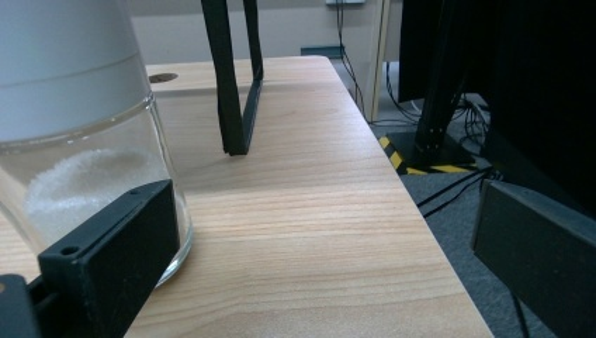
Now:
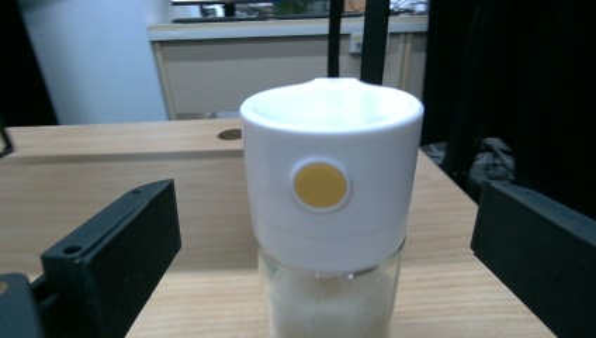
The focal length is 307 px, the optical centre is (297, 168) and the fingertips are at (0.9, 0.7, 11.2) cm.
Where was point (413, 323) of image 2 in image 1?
[240, 240]
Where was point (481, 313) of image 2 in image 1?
[318, 230]
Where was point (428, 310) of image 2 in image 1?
[263, 228]
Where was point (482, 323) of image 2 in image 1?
[312, 239]
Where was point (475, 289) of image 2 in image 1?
[325, 209]
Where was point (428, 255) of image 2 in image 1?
[293, 180]
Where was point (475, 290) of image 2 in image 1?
[324, 210]
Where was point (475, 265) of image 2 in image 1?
[340, 188]
